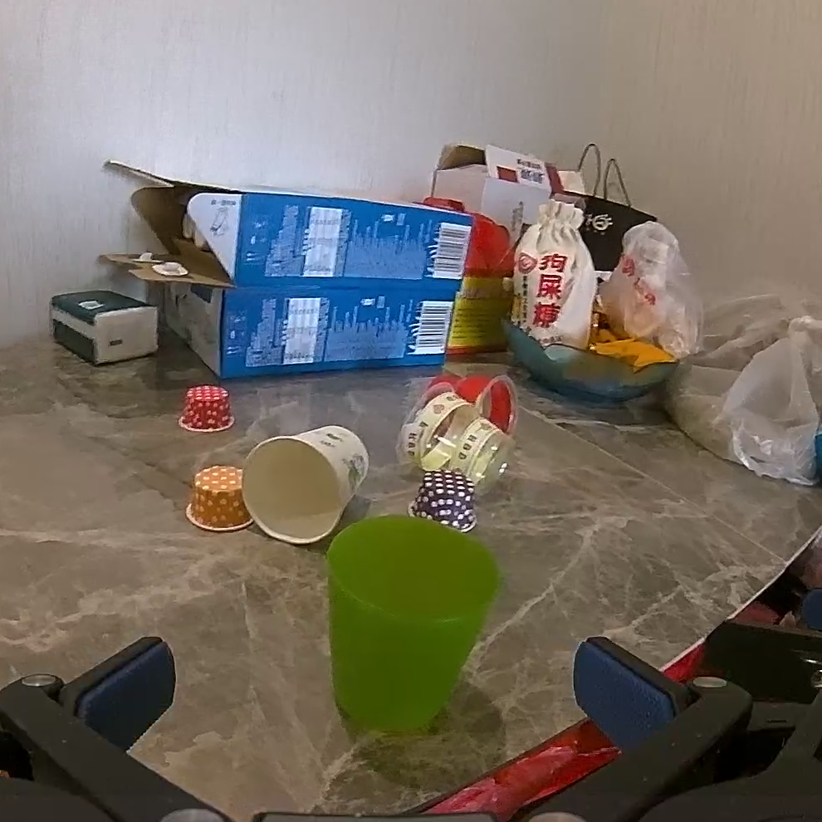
the translucent green plastic cup at (411, 623) end-to-end length	10.2 cm.
the translucent green plastic cup at (411, 623) width (real)	6.4 cm.
the white paper cup at (307, 481) range from camera	38.7 cm.
foreground pick, the translucent green plastic cup at (411, 623) vs the grey marbled stone tabletop at (83, 544)	The translucent green plastic cup.
